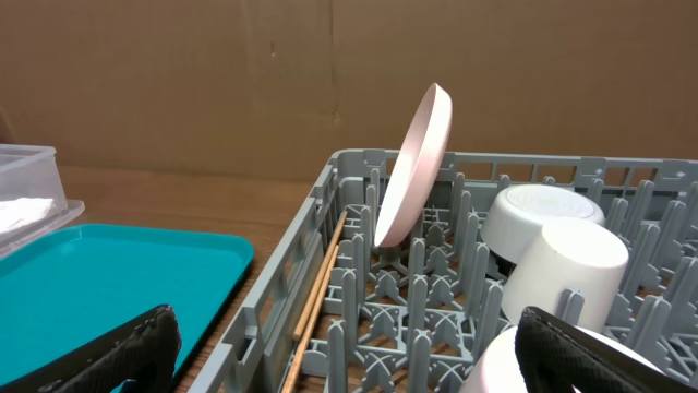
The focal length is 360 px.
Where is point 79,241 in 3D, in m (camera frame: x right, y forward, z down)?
(-0.366, 0.481, 0.064)

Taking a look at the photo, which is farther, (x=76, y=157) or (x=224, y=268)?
(x=76, y=157)

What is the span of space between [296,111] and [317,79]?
69 millimetres

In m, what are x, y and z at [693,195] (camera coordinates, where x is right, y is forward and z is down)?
(0.420, 0.424, 0.001)

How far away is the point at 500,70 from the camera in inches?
20.46

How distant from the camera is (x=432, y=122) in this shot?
30.1 cm

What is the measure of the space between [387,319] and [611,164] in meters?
0.355

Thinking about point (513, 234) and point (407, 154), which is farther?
point (407, 154)

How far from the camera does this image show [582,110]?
1.698 ft

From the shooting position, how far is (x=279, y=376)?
25.9cm

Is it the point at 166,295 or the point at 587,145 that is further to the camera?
the point at 587,145

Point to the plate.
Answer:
(414, 164)

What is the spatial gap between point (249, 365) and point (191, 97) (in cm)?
56.1

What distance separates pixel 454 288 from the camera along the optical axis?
36.2cm

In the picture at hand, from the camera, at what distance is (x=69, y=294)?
0.384m

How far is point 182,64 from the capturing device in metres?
0.622

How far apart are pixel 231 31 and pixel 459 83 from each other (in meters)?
0.376

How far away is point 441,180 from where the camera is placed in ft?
1.628
